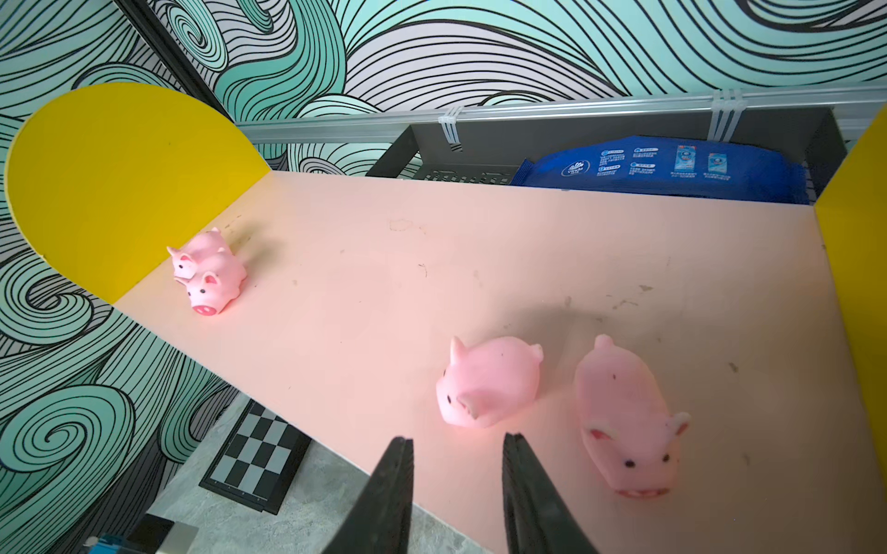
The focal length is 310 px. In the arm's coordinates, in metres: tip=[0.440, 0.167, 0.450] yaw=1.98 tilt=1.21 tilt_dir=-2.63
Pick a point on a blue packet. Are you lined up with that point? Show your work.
Blue packet: pixel (662, 165)
Spot straight below the gripper: (479, 479)
Offset right in the image ≈ 0.162 m
Offset up in the image ≈ 0.215 m
Image right, in the arm's axes = (cos(yaw), sin(yaw)) = (cos(1.98), sin(1.98)) = (-0.398, 0.917)
Image up, in the arm's axes = (-sin(yaw), cos(yaw)) = (-0.917, -0.398)
Move = offset right × image right + offset up × image up = 0.162 × (-0.398, 0.917) + 0.215 × (-0.917, -0.398) = (-0.262, 0.063) m
New position = tip + move = (0.440, 0.167) + (-0.262, 0.063) = (0.178, 0.230) m
Length of the move = √((-0.262)² + 0.063²) = 0.269 m
Lined up (within 0.02 m)? 0.269 ≥ 0.02, so no
